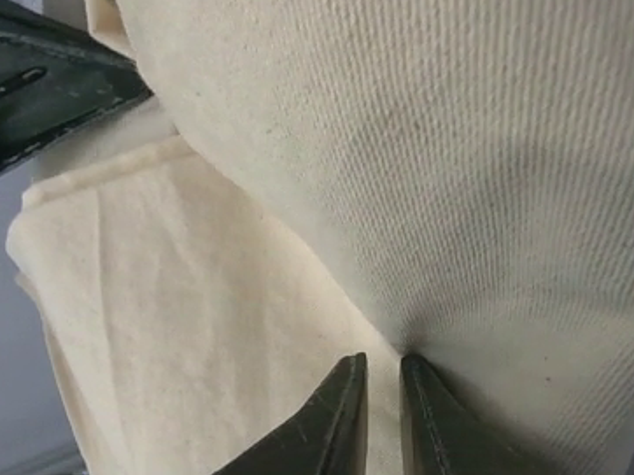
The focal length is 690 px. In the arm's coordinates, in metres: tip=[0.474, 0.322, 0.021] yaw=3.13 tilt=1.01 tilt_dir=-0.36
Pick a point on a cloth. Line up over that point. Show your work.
Cloth: at (424, 134)
Going straight down, the gripper lands at: (401, 361)
Offset right in the image ≈ 0.013 m
Offset up in the image ≈ 0.058 m
Image right, in the arm's axes = (cos(yaw), sin(yaw)) = (cos(3.13), sin(3.13)) = (-1.000, 0.012)
Image up, in the arm's axes = (-sin(yaw), cos(yaw)) = (-0.012, -1.000)
Move = offset right · image right + offset up · image up = 0.013 · (-1.000, 0.012) + 0.058 · (-0.012, -1.000) = (-0.014, -0.058) m
Goal = tip + move = (0.474, 0.322) + (-0.014, -0.058) = (0.460, 0.264) m
Distance to move = √((-0.014)² + (-0.058)²) = 0.060 m
Lined up before the move (within 0.02 m)? 0.060 ≥ 0.02, so no
